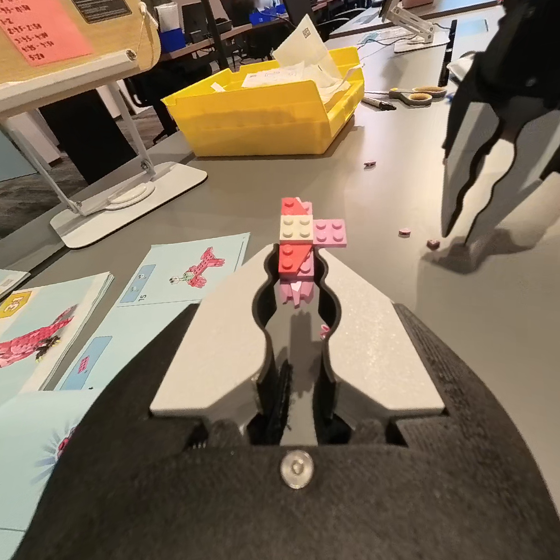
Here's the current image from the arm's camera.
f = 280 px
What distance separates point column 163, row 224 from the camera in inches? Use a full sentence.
The z-distance from the camera to point column 163, row 224 is 15.3 inches.

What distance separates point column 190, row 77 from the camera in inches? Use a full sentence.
The z-distance from the camera to point column 190, row 77 is 84.6 inches.

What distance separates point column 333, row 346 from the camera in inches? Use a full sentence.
The z-distance from the camera to point column 333, row 346 is 3.1 inches.

